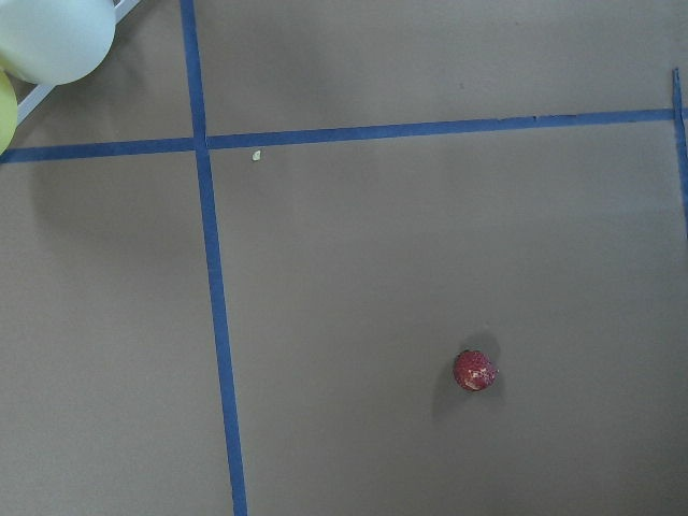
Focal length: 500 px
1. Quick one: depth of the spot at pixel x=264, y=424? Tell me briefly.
That's 37.2 cm.
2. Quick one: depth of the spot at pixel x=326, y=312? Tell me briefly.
That's 38.0 cm.
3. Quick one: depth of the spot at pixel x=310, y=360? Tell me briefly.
That's 37.8 cm.
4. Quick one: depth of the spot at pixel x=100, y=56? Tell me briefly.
That's 28.0 cm.
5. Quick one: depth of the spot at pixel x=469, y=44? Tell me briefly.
That's 40.0 cm.
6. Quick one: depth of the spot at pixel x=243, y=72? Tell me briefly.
That's 37.1 cm.
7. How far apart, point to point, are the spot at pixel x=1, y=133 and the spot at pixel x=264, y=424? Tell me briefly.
Straight line: 25.0 cm.
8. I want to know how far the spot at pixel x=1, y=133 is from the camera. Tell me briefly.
Depth: 26.7 cm.
